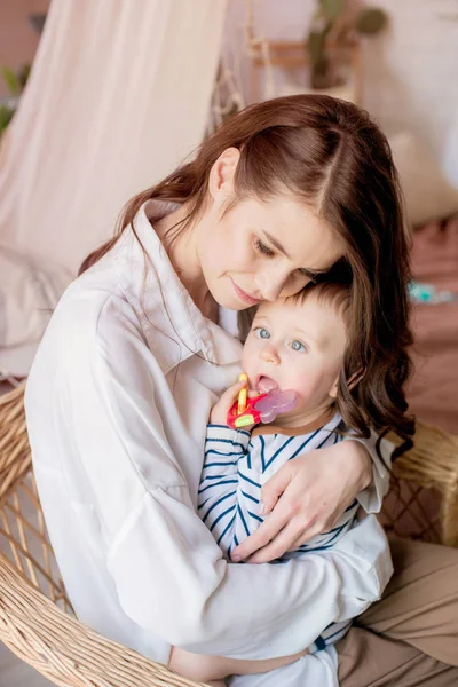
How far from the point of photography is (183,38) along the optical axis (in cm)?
191

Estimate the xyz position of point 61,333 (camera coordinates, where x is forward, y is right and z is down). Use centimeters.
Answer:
(97, -21, -1)

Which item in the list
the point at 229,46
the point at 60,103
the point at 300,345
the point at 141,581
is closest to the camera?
the point at 141,581

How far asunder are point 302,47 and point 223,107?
1.10 m

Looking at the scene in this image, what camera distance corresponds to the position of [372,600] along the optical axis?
1067 mm

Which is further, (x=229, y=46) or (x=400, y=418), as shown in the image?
(x=229, y=46)

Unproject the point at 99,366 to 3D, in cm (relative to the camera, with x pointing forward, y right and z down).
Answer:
(91, -16, 3)

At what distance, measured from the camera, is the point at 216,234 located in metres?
0.99

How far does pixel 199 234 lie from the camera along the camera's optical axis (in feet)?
3.46

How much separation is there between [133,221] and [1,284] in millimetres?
983

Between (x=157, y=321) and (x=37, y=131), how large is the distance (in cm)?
119

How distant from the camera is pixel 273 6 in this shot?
340cm

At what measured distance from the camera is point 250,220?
0.95 meters

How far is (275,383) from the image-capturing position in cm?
106

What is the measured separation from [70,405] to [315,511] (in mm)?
350

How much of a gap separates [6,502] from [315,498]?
0.56 metres

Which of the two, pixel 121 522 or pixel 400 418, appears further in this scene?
pixel 400 418

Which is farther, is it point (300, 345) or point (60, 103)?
point (60, 103)

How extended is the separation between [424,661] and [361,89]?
277 centimetres

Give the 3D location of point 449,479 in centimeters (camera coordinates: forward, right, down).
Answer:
(129, 37, 23)

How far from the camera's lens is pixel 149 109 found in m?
1.92

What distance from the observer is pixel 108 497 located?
91 cm

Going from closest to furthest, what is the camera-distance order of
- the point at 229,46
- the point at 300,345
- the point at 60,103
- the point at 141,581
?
the point at 141,581, the point at 300,345, the point at 60,103, the point at 229,46
